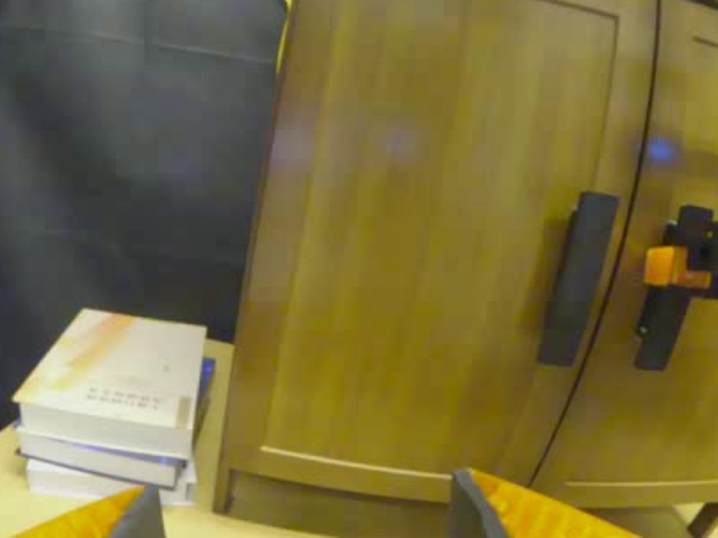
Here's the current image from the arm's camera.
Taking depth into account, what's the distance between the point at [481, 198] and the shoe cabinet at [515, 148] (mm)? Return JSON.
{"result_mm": 49}
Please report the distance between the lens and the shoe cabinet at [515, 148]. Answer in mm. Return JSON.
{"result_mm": 400}
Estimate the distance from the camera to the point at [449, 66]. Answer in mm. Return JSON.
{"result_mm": 382}
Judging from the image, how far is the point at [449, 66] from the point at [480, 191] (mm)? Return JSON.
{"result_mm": 105}
